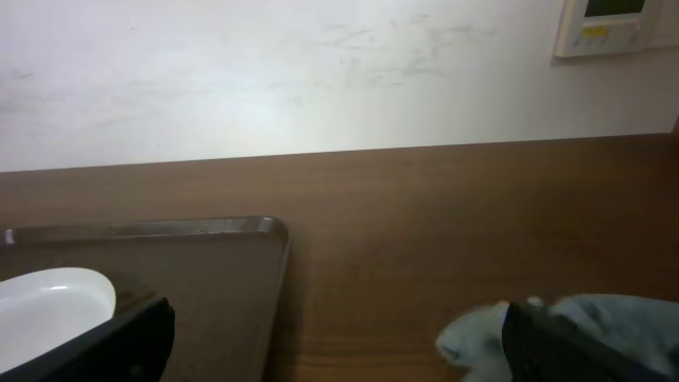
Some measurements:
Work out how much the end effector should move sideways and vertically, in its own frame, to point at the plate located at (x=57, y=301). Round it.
Move the gripper 0.28 m to the left and 0.17 m down.

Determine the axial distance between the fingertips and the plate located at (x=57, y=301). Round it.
Around 0.19 m to go.

